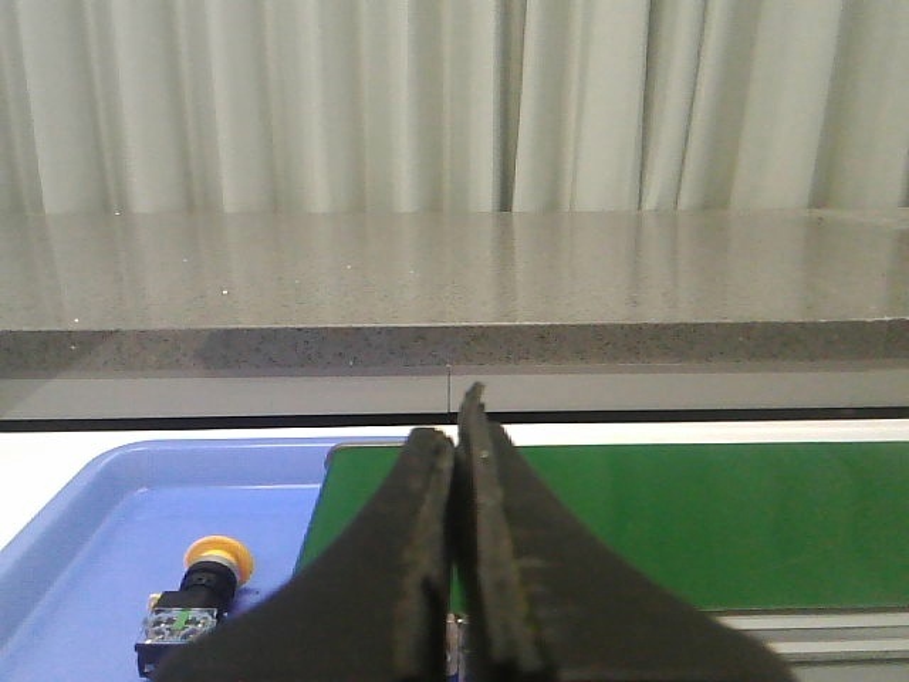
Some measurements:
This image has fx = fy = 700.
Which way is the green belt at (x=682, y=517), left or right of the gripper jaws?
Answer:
The green belt at (x=682, y=517)? right.
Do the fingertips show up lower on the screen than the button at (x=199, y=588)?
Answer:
No.
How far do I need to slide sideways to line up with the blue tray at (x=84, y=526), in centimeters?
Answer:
23.4 cm to the left.
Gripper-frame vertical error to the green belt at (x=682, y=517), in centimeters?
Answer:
You'd move 15.8 cm down.
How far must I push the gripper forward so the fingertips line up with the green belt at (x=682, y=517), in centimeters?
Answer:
20.9 cm more.
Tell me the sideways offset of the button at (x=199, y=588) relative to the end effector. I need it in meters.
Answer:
Approximately 0.131 m to the left.
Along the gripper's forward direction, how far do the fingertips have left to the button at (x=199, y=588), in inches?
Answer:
Close to 7.9 in.
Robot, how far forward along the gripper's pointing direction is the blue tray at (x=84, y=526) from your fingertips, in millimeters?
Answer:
Estimated 284 mm.
